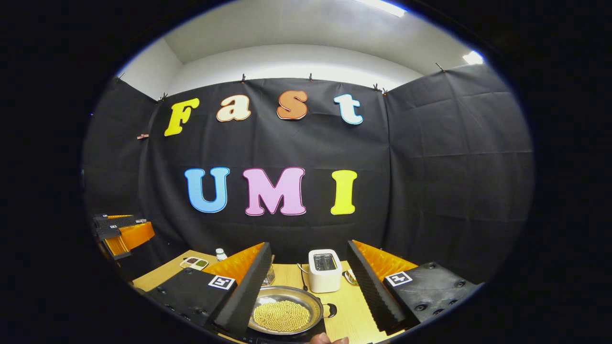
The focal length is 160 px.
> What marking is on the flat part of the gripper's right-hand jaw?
It has a small square black-and-white marker, like a printed tag.
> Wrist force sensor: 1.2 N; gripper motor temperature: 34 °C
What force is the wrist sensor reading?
The wrist force sensor reads 1.2 N.
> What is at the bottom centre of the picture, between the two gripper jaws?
It is a round metal pan or bowl holding a lot of small yellowish grains or beans.
> Is point [287, 72] more remote from the camera than the white toaster at [325, 270]? (yes/no)
Yes
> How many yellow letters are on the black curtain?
Two yellow letters.
